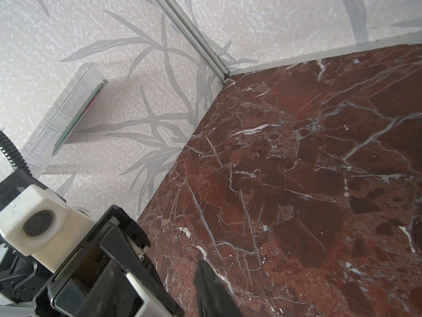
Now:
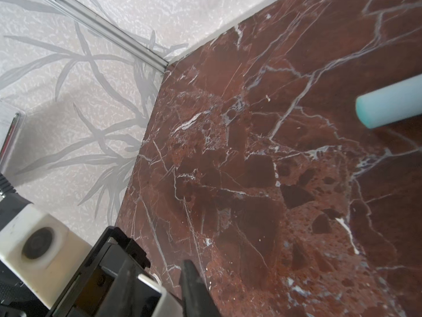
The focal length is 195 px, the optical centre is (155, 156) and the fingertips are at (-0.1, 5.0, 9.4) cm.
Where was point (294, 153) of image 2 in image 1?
[367, 175]
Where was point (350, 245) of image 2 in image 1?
[408, 245]
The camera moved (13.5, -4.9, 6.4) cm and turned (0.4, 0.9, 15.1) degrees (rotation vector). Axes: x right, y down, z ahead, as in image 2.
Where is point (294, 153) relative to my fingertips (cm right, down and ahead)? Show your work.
Same point in image 1: (367, 175)
Lens distortion: small
With the camera's turn undone = (367, 175) rotated by (-0.4, -0.9, -15.1) degrees = (358, 121)
Disparity in x = 358 - 294 = 64 px
Pixels from centre = 358 - 155 = 203 px
Depth = (focal length * move right - pixels from centre * move ahead) / disparity = (195 * 13.5 - 203 * 6.4) / 64 = (2632.5 - 1299.2) / 64 = 1333.3 / 64 = 20.8 cm
Right of the camera = (x - centre x) * depth / focal length = (294 - 155) * 20.8 / 195 = 14.8 cm
Down from the camera = (y - centre y) * depth / focal length = (153 - 156) * 20.8 / 195 = -0.3 cm
Offset = (right, down, depth) - fingertips = (14.8, -0.3, 20.8) - (-0.1, 5.0, 9.4) = (14.9, -5.3, 11.4) cm
Between the fingers? no
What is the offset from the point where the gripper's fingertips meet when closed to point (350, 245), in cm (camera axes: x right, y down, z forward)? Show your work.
Same point in image 1: (408, 245)
Lens distortion: small
With the camera's turn undone = (408, 245) rotated by (-0.4, -0.9, -15.1) degrees = (415, 177)
Disparity in y = 177 - 245 = -68 px
Pixels from centre = 177 - 156 = 21 px
Depth = (focal length * move down - pixels from centre * move ahead) / disparity = (195 * (-4.9) - 21 * 6.4) / (-68) = (-955.5 - 134.4) / (-68) = -1089.9 / (-68) = 16.0 cm
Right of the camera ~ 16.1 cm
Down from the camera ~ 6.8 cm
Offset = (right, down, depth) - fingertips = (16.1, 6.8, 16.0) - (-0.1, 5.0, 9.4) = (16.2, 1.8, 6.6) cm
Between the fingers? no
